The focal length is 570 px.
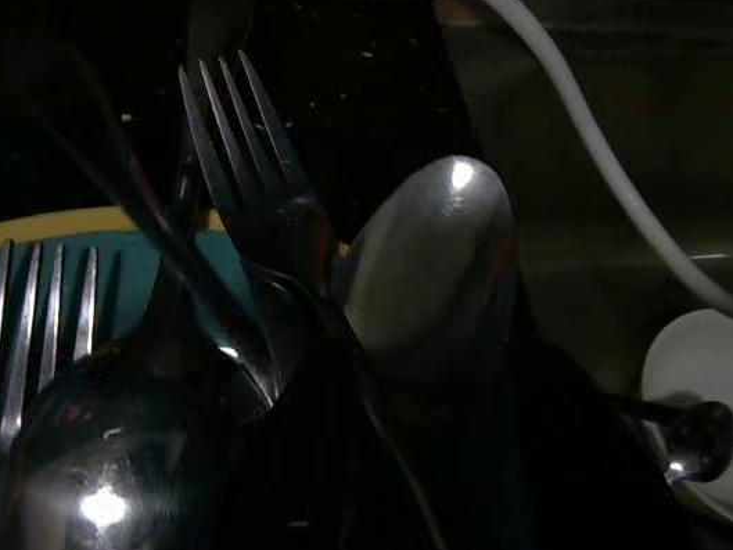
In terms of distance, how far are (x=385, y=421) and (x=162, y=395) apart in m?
0.042

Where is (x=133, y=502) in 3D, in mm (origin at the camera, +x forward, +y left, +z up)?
(94, 38, -37)

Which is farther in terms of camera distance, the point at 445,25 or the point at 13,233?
the point at 445,25

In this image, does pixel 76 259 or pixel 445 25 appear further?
pixel 445 25

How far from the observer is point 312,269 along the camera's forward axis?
0.405 ft

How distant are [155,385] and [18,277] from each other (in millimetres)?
52

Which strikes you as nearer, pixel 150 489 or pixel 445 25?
pixel 150 489

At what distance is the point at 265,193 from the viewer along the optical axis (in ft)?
0.444

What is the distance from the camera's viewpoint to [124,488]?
0.310ft

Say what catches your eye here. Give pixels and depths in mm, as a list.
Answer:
- fork (250, 180): 138 mm
- spoon (431, 265): 112 mm

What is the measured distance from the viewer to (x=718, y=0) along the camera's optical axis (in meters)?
0.314

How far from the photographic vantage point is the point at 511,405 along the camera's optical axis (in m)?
0.091

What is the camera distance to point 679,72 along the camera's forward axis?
1.097 feet

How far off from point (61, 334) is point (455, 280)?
0.294 feet

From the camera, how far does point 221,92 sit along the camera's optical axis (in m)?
0.158

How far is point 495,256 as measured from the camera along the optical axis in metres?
0.111

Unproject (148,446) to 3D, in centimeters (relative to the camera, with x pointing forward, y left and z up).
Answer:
(9.9, 3.8, -3.0)

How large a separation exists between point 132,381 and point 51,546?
1.16 inches
